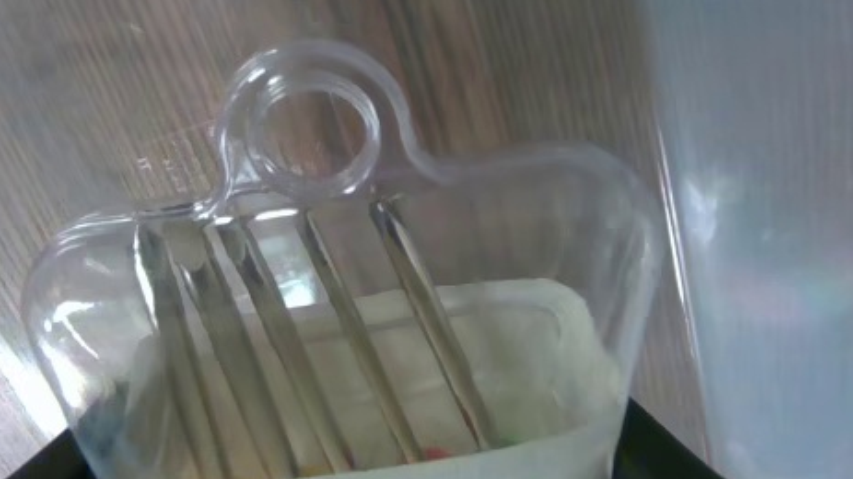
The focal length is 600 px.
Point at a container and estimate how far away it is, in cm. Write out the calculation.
Location: (533, 221)
Endpoints: (32, 273), (658, 273)
Apparent size = 658 - 32 = 626 px
Real size ≈ 14.8 cm
Distance = focal length · real size / apparent size = 600 · 14.8 / 626 = 14.2 cm
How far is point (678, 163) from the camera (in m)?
0.132
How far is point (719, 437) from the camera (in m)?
0.159
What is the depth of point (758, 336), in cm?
14.9
